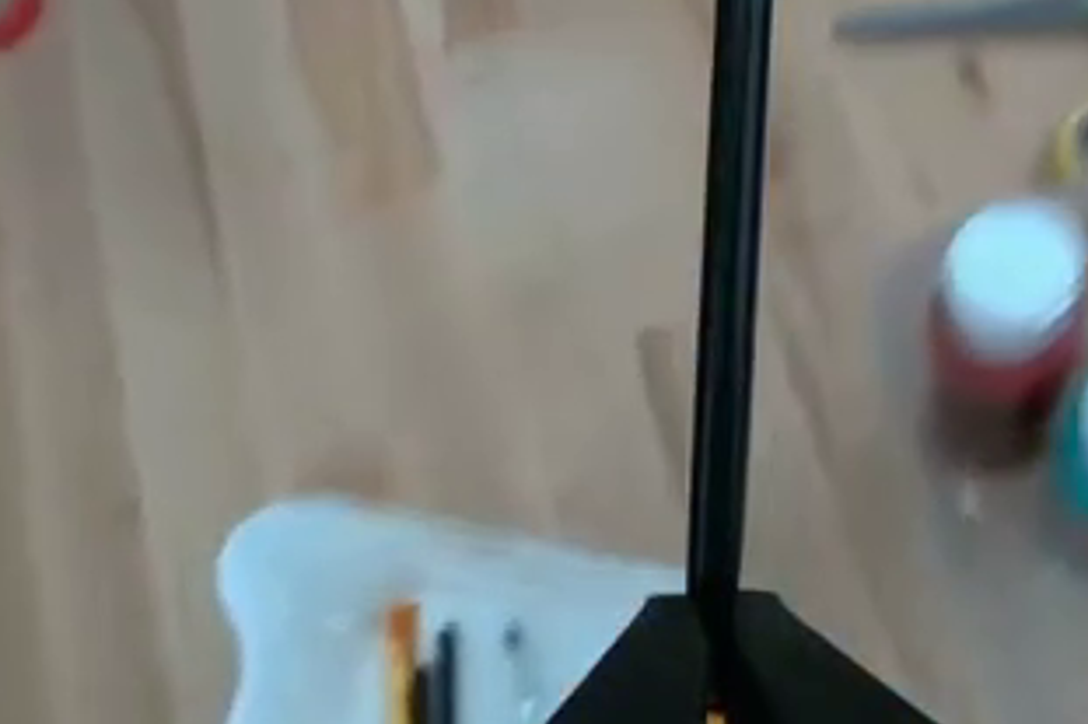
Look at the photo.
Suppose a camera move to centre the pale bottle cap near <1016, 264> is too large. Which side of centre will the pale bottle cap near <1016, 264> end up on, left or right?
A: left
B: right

A

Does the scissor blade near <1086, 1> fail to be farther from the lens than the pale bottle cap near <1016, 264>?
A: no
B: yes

A

